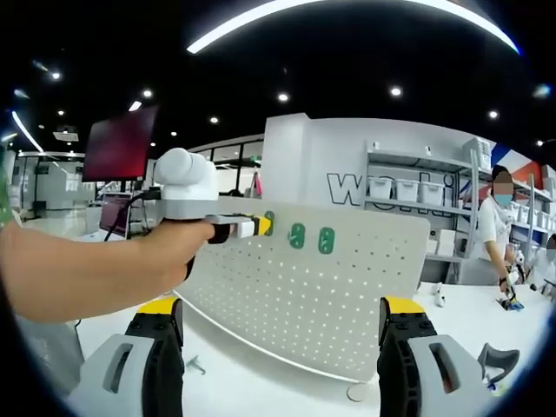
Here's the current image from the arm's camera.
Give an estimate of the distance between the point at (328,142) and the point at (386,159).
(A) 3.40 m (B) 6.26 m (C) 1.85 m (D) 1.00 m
(D) 1.00 m
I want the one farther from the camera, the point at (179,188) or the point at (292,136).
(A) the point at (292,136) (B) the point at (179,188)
(A) the point at (292,136)
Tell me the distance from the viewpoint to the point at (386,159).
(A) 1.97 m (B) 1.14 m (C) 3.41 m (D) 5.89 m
(A) 1.97 m
